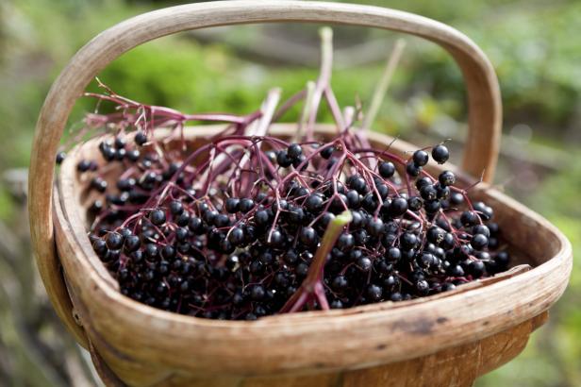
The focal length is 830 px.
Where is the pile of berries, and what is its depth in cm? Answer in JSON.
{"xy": [275, 211], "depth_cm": 30.1}
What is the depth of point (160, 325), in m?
0.261
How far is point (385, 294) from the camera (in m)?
0.310
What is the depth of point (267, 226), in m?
0.302
